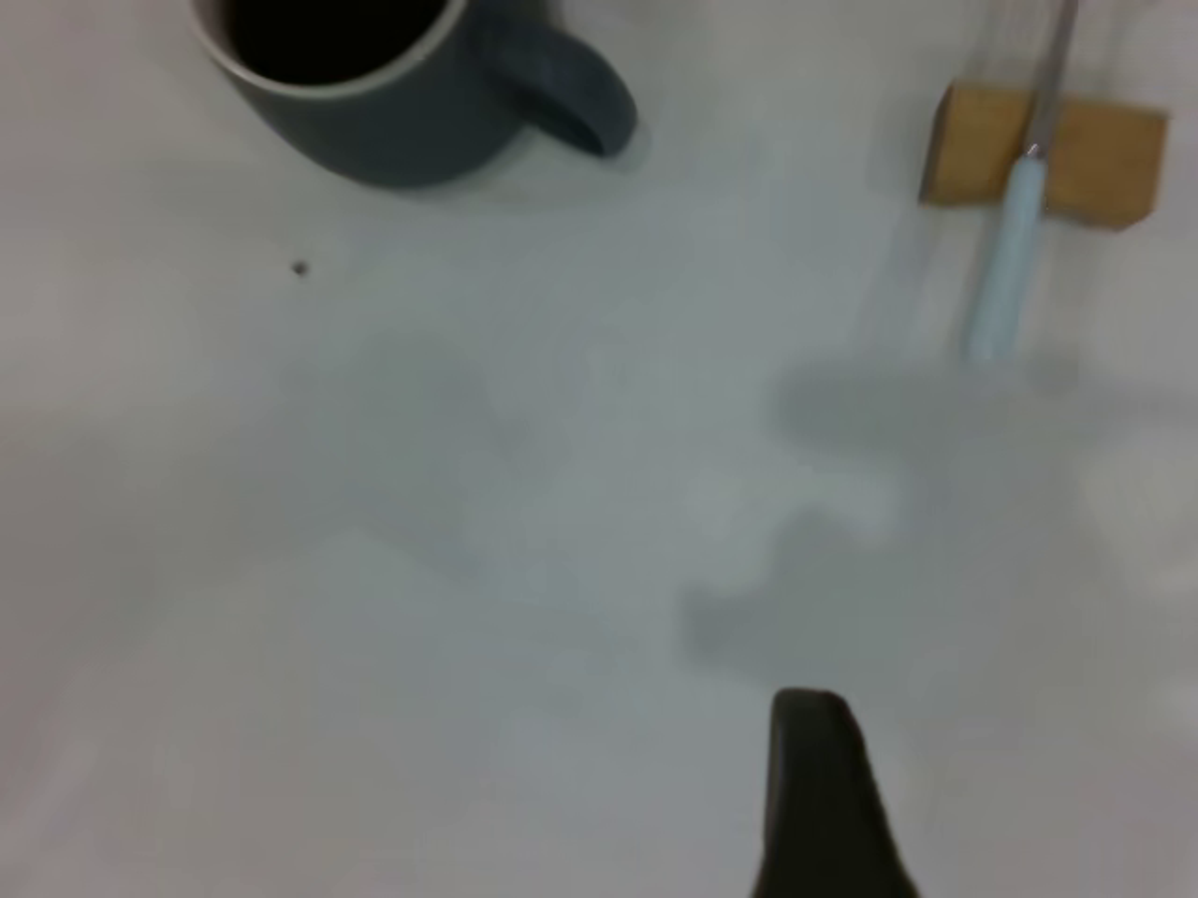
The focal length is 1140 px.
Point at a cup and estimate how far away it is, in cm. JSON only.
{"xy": [405, 101], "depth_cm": 31.3}
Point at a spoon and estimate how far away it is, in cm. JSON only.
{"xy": [1006, 260], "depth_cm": 31.2}
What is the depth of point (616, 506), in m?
0.369
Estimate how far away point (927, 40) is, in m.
0.363
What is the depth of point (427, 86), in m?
0.312
